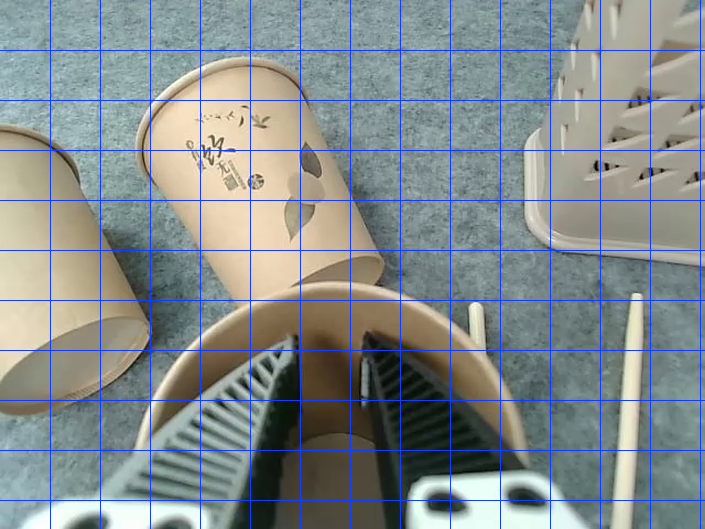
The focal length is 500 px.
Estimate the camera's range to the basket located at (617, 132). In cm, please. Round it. 16
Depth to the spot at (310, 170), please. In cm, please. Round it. 17
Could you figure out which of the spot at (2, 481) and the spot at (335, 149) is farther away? spot at (335, 149)
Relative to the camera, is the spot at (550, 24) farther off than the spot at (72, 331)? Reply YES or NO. YES
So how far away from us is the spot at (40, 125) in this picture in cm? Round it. 27
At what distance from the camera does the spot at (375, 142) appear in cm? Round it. 26
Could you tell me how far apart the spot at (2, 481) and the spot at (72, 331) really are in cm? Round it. 8
